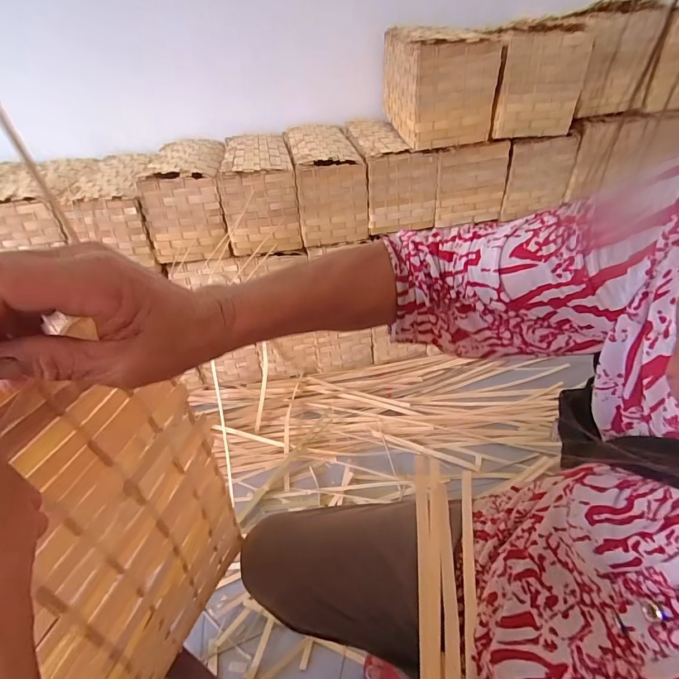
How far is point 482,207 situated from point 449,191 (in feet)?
0.352

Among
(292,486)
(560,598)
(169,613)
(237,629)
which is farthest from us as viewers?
(292,486)

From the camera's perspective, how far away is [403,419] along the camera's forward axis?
1.124m

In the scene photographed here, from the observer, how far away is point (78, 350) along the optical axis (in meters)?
0.197

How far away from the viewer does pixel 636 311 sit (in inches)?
9.52

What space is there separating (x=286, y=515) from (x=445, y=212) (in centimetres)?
88.5

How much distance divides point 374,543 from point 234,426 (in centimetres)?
77.7

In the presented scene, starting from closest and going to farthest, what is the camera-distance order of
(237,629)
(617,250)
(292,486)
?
(617,250), (237,629), (292,486)

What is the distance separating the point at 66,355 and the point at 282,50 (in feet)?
3.992

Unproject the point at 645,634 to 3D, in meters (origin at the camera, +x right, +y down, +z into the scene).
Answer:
(0.172, 0.165, 0.222)

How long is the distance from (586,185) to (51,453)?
4.114 feet

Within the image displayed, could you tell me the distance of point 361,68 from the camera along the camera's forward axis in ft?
4.356

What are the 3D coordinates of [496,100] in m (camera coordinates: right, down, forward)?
(0.353, -0.536, 0.890)

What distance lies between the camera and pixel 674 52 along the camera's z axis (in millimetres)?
899

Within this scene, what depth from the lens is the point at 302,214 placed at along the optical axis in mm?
1017

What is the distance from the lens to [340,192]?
3.277ft

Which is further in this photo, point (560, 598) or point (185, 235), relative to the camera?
point (185, 235)

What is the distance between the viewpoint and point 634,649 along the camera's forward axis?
234 millimetres

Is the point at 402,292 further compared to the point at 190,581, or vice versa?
the point at 190,581

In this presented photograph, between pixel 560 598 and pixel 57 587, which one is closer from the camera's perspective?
pixel 57 587

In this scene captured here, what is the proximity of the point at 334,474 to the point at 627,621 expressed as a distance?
827mm

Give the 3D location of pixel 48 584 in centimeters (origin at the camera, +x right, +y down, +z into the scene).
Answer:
(-17.3, 14.6, 23.6)

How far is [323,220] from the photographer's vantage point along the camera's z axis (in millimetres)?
1035
